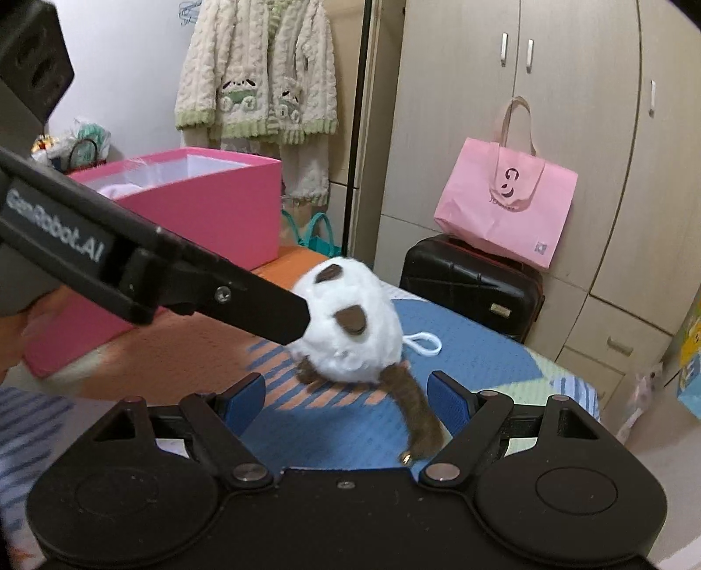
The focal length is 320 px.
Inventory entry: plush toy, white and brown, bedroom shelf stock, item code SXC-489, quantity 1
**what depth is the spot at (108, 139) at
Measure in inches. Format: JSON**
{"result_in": 37.6}

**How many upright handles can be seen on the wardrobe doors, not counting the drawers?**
Three handles

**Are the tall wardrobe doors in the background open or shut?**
The wardrobe doors are shut.

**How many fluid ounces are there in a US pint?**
16 fluid ounces

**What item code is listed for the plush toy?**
SXC-489

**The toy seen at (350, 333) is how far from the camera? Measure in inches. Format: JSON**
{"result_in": 7.2}

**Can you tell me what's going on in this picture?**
A black gripper is in front of a white and brown plush toy on a patterned cloth, with a pink box, a hanging knitted cardigan, a pink bag on a black case and a pale wardrobe behind it.

